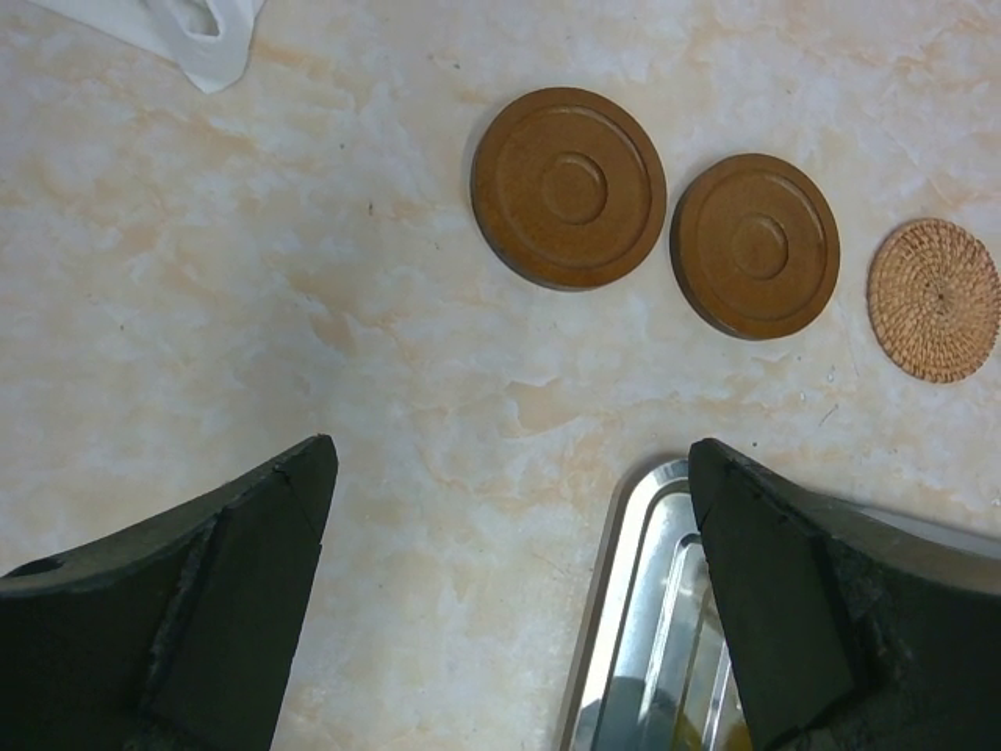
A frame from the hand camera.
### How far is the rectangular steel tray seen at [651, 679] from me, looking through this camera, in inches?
13.2 inches.

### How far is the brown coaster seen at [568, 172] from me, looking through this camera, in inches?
13.0 inches.

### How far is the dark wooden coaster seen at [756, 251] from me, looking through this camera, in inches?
14.1 inches.

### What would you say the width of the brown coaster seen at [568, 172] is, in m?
0.109 meters.

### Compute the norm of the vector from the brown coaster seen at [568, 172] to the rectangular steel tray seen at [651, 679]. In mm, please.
281 millimeters.

